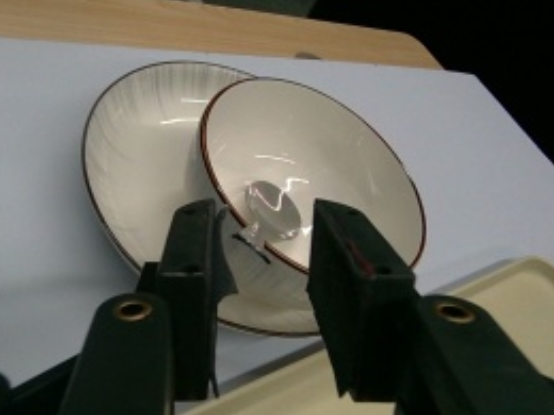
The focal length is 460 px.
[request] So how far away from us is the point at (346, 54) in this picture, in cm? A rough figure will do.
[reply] Estimated at 52 centimetres.
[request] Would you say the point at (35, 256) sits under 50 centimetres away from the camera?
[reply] Yes.
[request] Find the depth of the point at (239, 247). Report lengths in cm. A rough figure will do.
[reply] Around 18 centimetres.
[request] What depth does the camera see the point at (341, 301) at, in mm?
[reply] Depth: 85 millimetres.
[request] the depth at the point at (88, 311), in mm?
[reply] 193 millimetres from the camera.
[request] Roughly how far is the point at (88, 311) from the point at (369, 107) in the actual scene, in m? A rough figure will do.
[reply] I get 0.31 metres.
